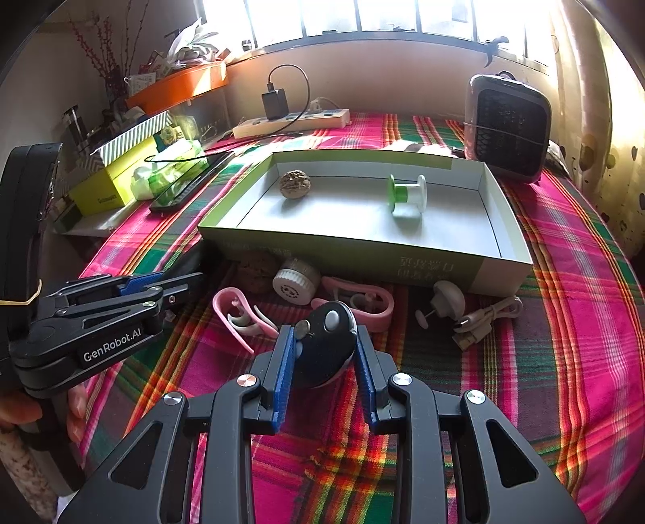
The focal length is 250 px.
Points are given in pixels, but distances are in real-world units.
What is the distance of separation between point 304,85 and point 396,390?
665 millimetres

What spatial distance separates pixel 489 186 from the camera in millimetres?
187

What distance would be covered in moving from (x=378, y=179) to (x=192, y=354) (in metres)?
0.239

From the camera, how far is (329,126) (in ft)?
1.367

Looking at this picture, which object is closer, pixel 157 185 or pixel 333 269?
pixel 333 269

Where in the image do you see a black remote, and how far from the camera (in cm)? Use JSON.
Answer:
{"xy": [322, 346], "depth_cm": 10.9}

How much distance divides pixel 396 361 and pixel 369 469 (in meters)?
0.061

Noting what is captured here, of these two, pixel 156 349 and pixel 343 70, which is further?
pixel 343 70

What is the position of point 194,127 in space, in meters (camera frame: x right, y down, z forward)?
(-0.313, -0.354, 0.484)

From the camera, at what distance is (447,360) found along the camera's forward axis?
121mm

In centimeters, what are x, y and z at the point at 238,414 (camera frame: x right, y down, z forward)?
(-2.4, 4.3, 6.2)

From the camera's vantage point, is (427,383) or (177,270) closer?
(427,383)

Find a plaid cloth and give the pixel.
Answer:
(564, 282)

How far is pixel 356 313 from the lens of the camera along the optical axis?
13.2cm

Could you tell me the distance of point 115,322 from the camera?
3.09 inches

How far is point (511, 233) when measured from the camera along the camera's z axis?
0.470 feet

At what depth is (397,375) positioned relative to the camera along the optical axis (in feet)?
0.262

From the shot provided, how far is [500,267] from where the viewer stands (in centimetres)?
11.9

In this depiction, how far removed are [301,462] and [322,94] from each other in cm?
67.5
